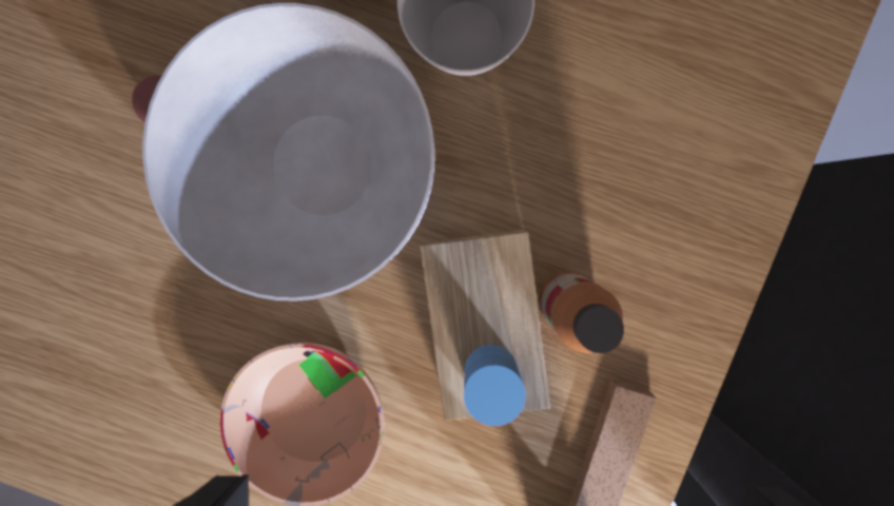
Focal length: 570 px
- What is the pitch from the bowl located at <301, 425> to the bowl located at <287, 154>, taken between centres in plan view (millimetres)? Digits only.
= 208
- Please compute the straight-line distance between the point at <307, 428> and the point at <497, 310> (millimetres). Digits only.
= 200
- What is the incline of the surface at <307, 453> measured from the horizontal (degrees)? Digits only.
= 0
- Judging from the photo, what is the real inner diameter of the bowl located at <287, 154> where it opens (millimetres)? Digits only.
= 194
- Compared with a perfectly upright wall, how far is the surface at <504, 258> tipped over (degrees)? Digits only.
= 90
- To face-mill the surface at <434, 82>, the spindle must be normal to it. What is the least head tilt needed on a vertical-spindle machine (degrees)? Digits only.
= 0
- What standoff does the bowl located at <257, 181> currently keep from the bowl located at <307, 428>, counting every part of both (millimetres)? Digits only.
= 52
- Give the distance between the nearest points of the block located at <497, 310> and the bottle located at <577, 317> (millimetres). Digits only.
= 7
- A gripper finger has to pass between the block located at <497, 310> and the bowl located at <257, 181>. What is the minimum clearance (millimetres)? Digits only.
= 15
